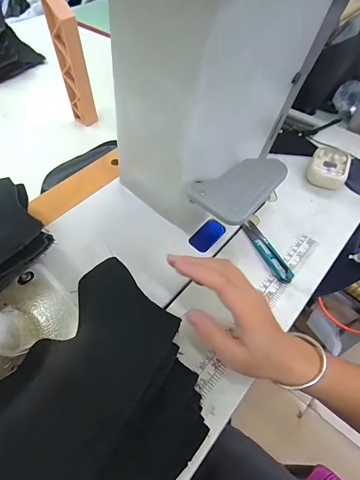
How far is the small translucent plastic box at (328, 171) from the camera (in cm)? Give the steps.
Opposite edges: (335, 148), (322, 188)
Real span ≈ 6.5 cm
Span in pixels = √((335 − 322)² + (188 − 148)²) = 42 px
Focal length ≈ 300 px
Distance from the camera = focal length × real span ÷ span in pixels = 300 × 6.5 ÷ 42 = 46.4 cm
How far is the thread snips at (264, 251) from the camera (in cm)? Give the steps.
Opposite edges: (244, 223), (290, 282)
Real span ≈ 9.6 cm
Span in pixels = √((290 − 244)² + (282 − 223)²) = 75 px
Distance from the camera = focal length × real span ÷ span in pixels = 300 × 9.6 ÷ 75 = 38.4 cm
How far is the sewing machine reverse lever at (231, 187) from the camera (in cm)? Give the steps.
Opposite edges: (193, 203), (284, 164)
Real span ≈ 10.7 cm
Span in pixels = √((284 − 193)² + (203 − 164)²) = 99 px
Distance from the camera = focal length × real span ÷ span in pixels = 300 × 10.7 ÷ 99 = 32.4 cm
